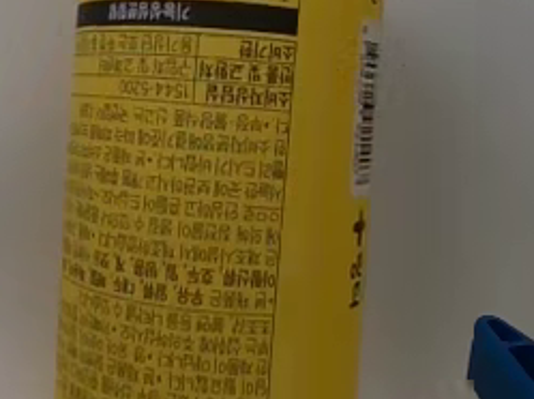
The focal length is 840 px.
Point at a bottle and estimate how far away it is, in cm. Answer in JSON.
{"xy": [213, 342], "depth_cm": 14.9}
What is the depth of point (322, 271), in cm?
15.4
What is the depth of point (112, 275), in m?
0.155
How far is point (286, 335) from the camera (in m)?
0.151
